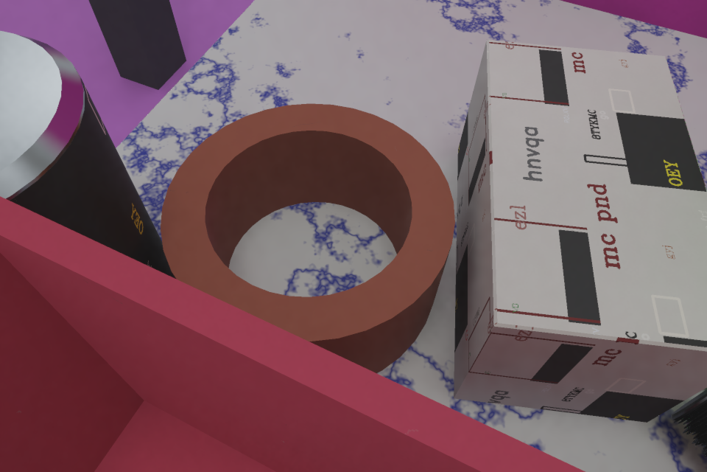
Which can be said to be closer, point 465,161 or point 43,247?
point 43,247

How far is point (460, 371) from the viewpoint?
202 mm

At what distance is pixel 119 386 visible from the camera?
0.185 meters

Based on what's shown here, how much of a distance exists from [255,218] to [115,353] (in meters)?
0.110

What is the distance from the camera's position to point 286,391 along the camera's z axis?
3.94 inches

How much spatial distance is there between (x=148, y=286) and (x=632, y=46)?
337mm

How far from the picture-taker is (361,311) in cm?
17.8

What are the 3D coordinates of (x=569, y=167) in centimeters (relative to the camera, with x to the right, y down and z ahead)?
(7.5, -2.4, 18.8)

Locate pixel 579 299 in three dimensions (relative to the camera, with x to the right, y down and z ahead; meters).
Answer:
(0.066, 0.018, 0.160)

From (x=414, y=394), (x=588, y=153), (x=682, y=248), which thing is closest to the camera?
(x=414, y=394)

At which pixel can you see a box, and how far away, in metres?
[579,236], 0.172 metres

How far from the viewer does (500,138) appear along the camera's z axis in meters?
0.195

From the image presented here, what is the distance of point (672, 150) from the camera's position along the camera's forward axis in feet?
0.635

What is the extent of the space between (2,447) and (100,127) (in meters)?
0.090

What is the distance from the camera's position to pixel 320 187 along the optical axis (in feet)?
0.831

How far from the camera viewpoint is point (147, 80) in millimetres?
1471

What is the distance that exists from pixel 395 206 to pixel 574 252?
80 millimetres

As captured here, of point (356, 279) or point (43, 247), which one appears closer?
point (43, 247)
